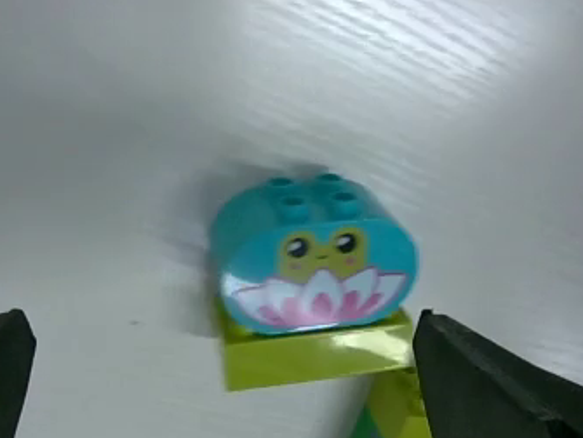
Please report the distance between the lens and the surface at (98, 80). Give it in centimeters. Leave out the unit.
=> 20.1
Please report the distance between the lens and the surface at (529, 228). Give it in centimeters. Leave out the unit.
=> 25.9
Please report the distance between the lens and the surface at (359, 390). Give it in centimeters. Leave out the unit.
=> 27.3
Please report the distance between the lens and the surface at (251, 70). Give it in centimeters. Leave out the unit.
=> 21.0
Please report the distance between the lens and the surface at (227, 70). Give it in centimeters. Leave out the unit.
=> 20.8
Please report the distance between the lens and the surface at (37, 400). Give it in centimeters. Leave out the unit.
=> 24.3
